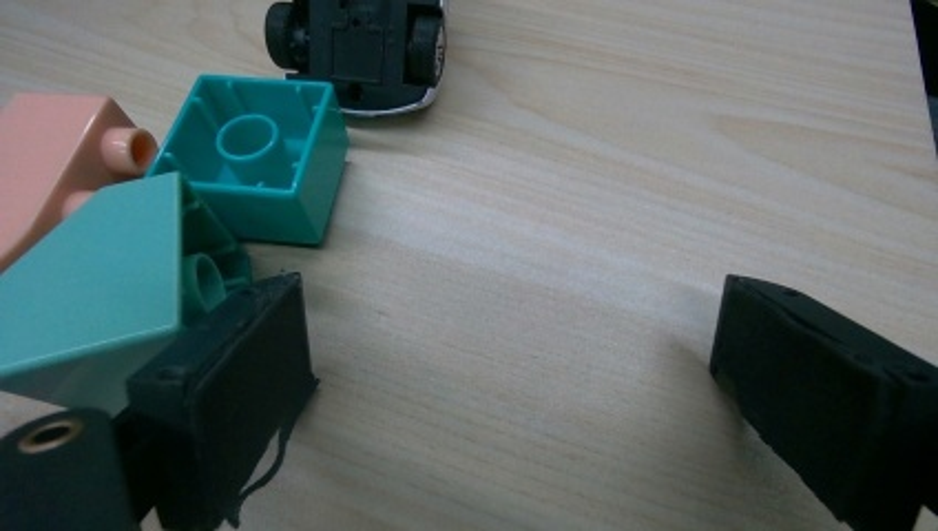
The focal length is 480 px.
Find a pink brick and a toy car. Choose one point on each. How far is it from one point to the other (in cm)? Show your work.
Pink brick: at (54, 155), depth ≈ 8.8 cm
Toy car: at (359, 49), depth ≈ 11.7 cm
Gap in the image plane ≈ 5.9 cm
Depth gap = 11.7 - 8.8 = 2.9 cm
Total distance = sqrt(gap in the image plane^2 + depth gap^2) = sqrt(5.9^2 + 2.9^2) = 6.6 cm
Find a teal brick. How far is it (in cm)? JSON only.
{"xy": [96, 295], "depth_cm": 7.4}
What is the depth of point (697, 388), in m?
0.099
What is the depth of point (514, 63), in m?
0.146
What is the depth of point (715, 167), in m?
0.126
